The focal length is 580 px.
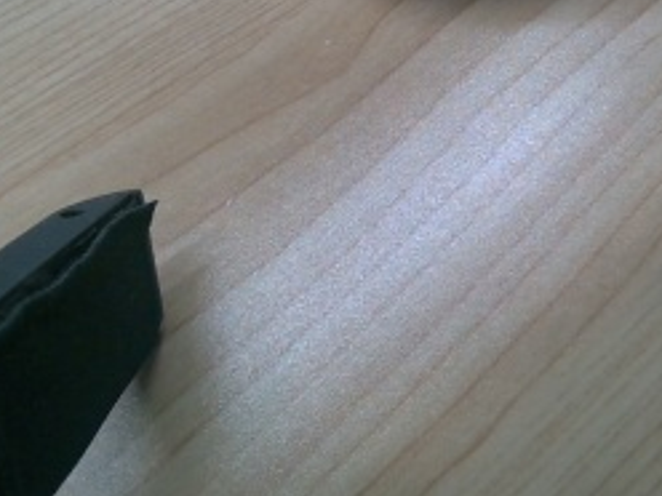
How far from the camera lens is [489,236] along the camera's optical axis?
101mm

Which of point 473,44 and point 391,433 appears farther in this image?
point 473,44

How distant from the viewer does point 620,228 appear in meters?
0.099

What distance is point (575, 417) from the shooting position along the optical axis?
0.090 metres

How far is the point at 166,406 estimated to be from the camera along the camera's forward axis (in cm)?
9.8

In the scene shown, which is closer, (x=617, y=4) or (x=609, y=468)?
(x=609, y=468)

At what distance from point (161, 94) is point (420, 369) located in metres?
0.074

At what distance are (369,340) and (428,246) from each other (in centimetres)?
1.9

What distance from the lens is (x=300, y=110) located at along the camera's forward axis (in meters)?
0.114

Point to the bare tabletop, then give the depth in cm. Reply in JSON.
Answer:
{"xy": [460, 198], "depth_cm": 10.4}

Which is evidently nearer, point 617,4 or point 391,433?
point 391,433

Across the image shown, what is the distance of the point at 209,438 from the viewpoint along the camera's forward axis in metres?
0.095

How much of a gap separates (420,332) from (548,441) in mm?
26

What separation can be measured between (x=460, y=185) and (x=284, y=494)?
0.060m

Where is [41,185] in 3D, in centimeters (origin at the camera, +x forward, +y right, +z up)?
(11.4, -5.3, 1.2)

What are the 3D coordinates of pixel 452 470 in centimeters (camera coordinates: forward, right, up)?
(8.9, 1.9, -3.4)

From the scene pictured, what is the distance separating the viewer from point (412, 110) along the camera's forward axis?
0.366 feet

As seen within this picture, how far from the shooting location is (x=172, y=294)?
0.341 feet
